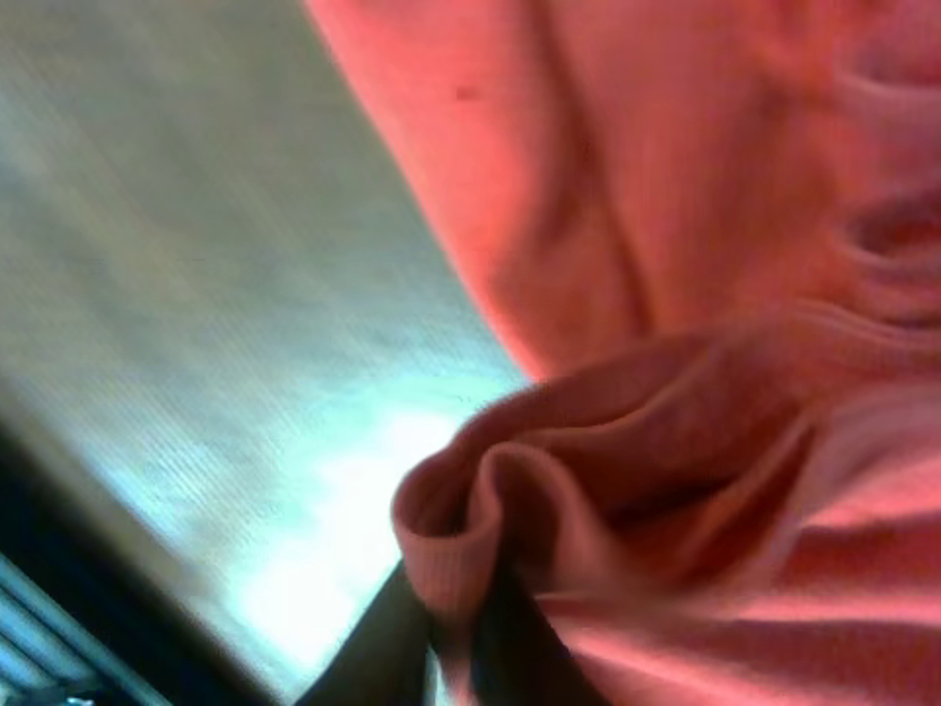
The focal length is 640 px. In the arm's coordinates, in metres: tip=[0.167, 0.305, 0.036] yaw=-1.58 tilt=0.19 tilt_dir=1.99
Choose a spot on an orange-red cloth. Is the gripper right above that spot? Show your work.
Orange-red cloth: at (751, 187)
Where the gripper would land: (490, 405)
Gap right in the image ≈ 0.039 m
Gap up in the image ≈ 0.051 m
Image right, in the arm's axes = (cos(yaw), sin(yaw)) = (cos(-1.58), sin(-1.58)) = (-0.009, -1.000)
Image up, in the arm's axes = (-sin(yaw), cos(yaw)) = (1.000, -0.009)
Move = gap right · image right + gap up · image up = 0.039 · (-0.009, -1.000) + 0.051 · (1.000, -0.009) = (0.051, -0.039) m
Target = tip + move = (0.167, 0.305) + (0.051, -0.039) = (0.218, 0.266) m
Length of the move = √(0.051² + (-0.039)²) = 0.064 m
Lined up (within 0.02 m)? 0.064 ≥ 0.02, so no
